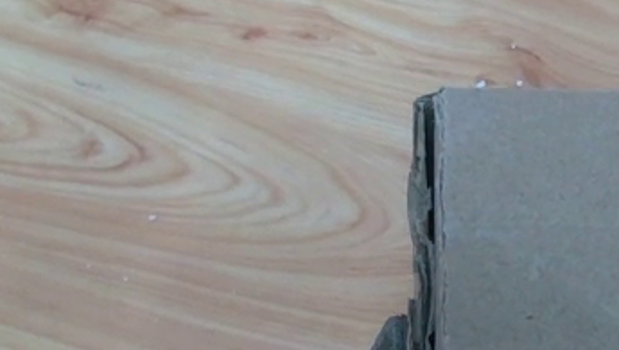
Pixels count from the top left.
(1) Is the surface at <485, 121> less than 20 cm away from where the picture was taken? Write 1 for yes and 0 for no.
Solution: 1
(2) Is the surface at <191, 194> less than 15 cm away from where the picture was taken? Write 1 for yes and 0 for no.
Solution: 0
(3) Is the surface at <298, 33> less than 50 cm away from where the picture was taken? Write 1 for yes and 0 for no.
Solution: 1
(4) Is the surface at <158, 131> less than 80 cm away from where the picture was taken? Write 1 for yes and 0 for no.
Solution: 1
(5) Is the surface at <474, 201> less than 20 cm away from where the picture was taken? Write 1 for yes and 0 for no.
Solution: 1
(6) Is the surface at <483, 29> less than 50 cm away from where the picture was taken? Write 1 for yes and 0 for no.
Solution: 1
